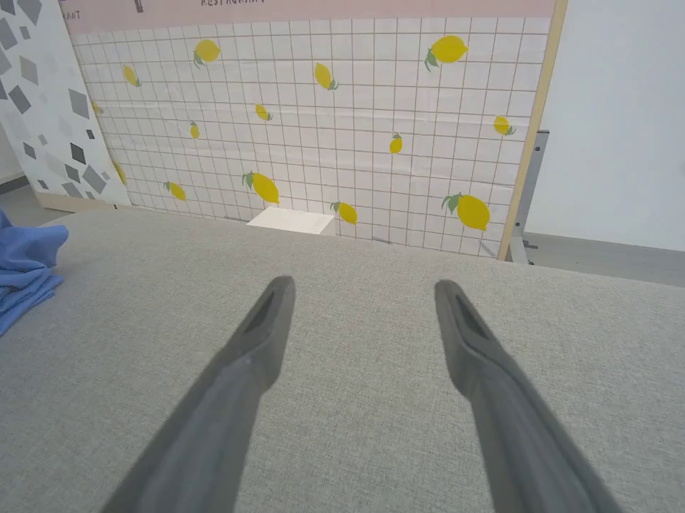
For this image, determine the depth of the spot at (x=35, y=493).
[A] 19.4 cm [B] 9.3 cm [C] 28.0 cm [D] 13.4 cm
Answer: [A] 19.4 cm
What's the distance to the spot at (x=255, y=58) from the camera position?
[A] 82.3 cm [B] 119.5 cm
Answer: [A] 82.3 cm
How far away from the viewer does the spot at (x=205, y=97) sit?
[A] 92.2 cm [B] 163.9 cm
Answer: [A] 92.2 cm
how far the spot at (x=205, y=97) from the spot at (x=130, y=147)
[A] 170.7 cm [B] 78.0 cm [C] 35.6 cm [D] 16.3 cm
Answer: [C] 35.6 cm
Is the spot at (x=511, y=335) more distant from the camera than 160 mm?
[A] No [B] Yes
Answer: [B] Yes
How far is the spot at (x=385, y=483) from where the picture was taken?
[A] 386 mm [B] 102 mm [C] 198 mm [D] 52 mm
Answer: [C] 198 mm
